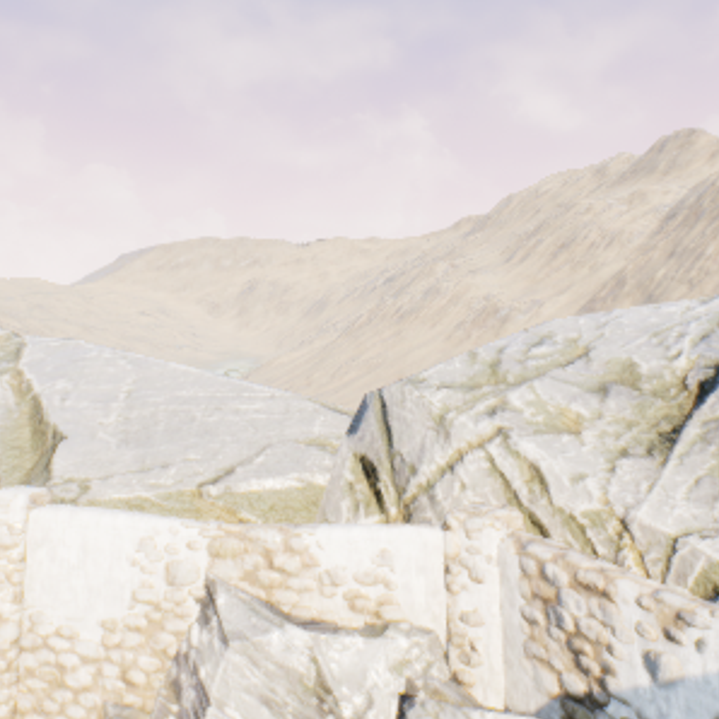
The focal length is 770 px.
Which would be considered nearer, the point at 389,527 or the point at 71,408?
the point at 389,527

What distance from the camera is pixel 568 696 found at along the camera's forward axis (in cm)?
784

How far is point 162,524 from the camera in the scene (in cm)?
1035

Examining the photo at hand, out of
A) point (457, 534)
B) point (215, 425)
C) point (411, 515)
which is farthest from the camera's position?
point (215, 425)

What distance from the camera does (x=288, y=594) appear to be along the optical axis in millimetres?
9761

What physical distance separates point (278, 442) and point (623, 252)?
66.9 metres

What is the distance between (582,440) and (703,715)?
434cm

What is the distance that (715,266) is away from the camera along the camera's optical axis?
51.4m

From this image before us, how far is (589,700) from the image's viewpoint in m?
7.59

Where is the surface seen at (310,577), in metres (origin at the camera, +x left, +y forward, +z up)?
(0.57, 9.67, -2.41)

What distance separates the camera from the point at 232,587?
32.1ft

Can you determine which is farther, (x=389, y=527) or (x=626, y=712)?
(x=389, y=527)

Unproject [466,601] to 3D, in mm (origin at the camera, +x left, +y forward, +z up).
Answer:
(-1144, 8894, -2454)

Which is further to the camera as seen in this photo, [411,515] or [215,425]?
[215,425]

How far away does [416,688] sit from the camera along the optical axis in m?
8.80

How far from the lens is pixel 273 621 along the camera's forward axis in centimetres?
934

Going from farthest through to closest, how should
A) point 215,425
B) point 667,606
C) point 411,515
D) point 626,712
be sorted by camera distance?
point 215,425
point 411,515
point 626,712
point 667,606

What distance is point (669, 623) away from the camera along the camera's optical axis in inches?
264

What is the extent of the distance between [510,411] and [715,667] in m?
4.92

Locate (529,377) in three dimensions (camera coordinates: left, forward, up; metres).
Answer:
(-2.69, 12.51, -0.18)

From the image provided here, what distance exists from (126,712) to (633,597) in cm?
644

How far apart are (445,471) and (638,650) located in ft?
13.1

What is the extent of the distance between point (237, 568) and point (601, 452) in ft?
15.4
